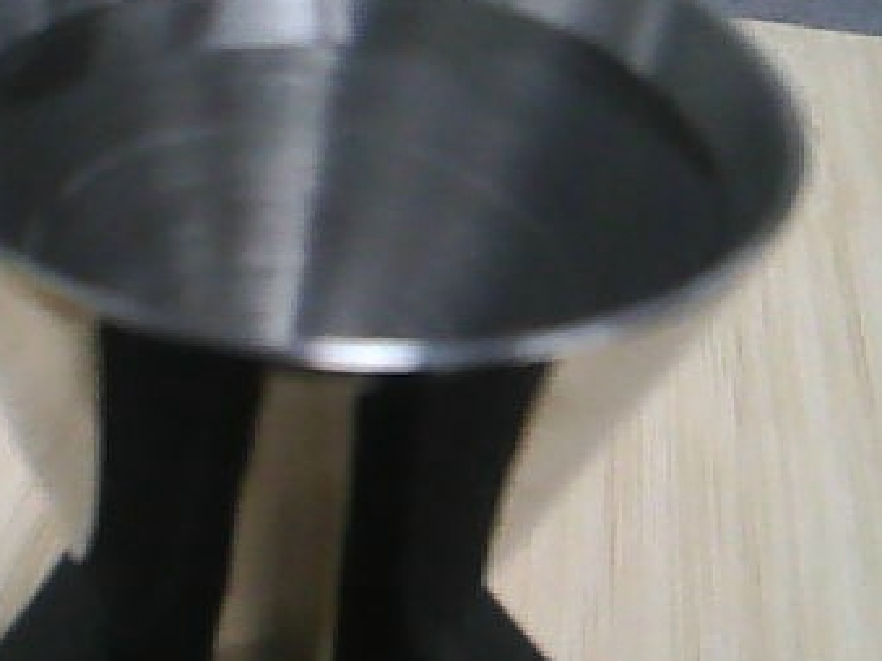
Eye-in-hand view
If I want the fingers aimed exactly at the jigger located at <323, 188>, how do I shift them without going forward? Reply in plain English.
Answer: You point straight at the jigger located at <323, 188> after moving 0.004 meters to the right and 0.042 meters up.
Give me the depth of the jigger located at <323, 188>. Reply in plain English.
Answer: The jigger located at <323, 188> has a depth from the camera of 0.091 meters.
